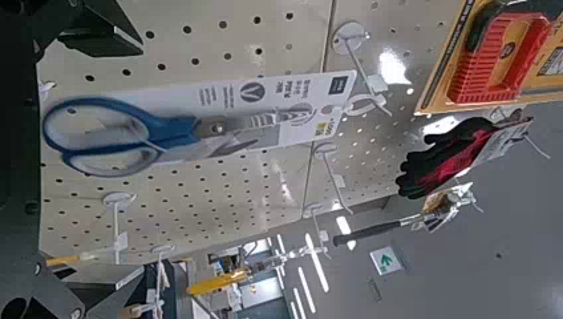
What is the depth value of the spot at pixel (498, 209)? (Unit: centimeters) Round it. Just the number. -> 156
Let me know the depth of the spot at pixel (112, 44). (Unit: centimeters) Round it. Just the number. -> 12
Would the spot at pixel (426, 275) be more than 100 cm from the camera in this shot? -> Yes
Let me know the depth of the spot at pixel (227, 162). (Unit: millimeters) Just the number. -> 375
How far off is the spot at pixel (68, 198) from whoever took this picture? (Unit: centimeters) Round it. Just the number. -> 34
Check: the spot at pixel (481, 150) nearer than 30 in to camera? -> Yes
